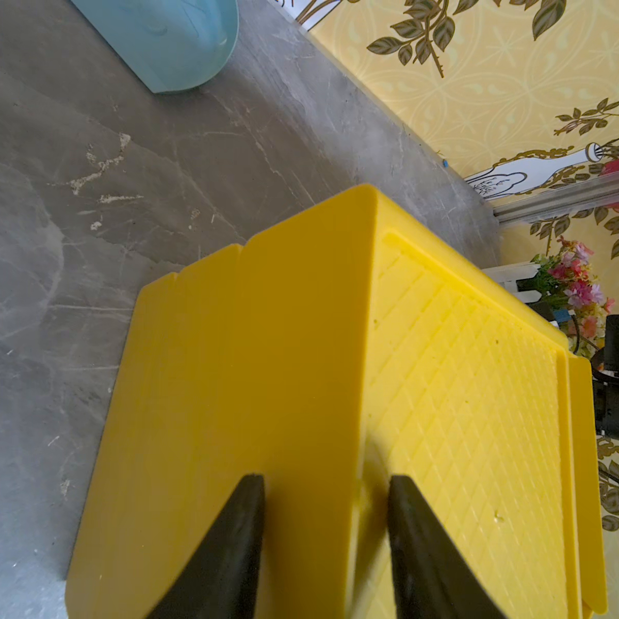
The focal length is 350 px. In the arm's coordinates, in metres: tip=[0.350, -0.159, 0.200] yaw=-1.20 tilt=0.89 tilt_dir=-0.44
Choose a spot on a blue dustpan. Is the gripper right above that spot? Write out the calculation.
Blue dustpan: pixel (174, 39)
Where the gripper would land: (319, 496)
Offset right in the image: about 0.021 m (measured in the arm's xy plane; from this camera angle, the point appears left of the landing spot)
Offset up in the image: about 0.270 m
Image right, in the arm's axes = (cos(yaw), sin(yaw)) = (cos(-1.20), sin(-1.20)) = (0.362, -0.932)
Image up, in the arm's axes = (-sin(yaw), cos(yaw)) = (0.932, 0.362)
Move = offset right * image right + offset up * image up = 0.021 * (0.362, -0.932) + 0.270 * (0.932, 0.362) = (0.259, 0.078) m
Goal = tip + move = (0.350, -0.159) + (0.259, 0.078) = (0.609, -0.081) m
Distance to move = sqrt(0.259^2 + 0.078^2) = 0.270 m
Lined up (within 0.02 m)? 0.270 >= 0.02, so no
